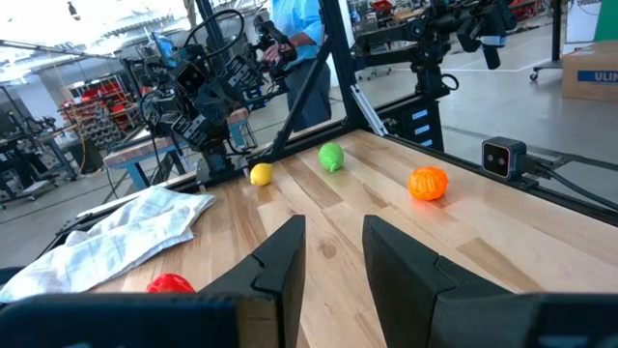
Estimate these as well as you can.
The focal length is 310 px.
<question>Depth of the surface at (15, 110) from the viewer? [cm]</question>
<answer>The surface at (15, 110) sits about 385.2 cm away.</answer>
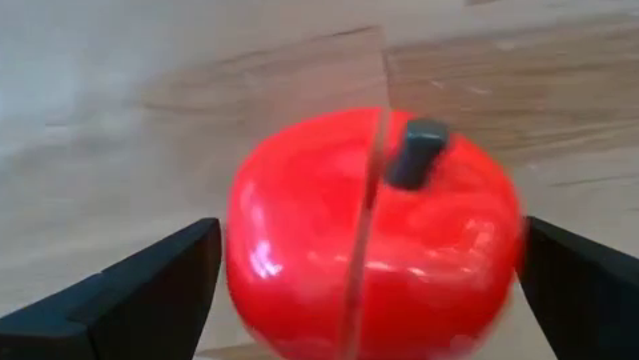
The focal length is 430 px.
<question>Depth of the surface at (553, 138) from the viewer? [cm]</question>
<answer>The surface at (553, 138) sits about 11.2 cm away.</answer>
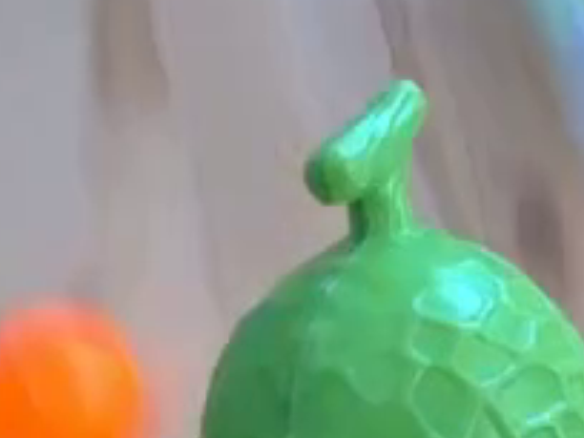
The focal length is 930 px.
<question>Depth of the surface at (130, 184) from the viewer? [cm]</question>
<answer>The surface at (130, 184) sits about 35.1 cm away.</answer>
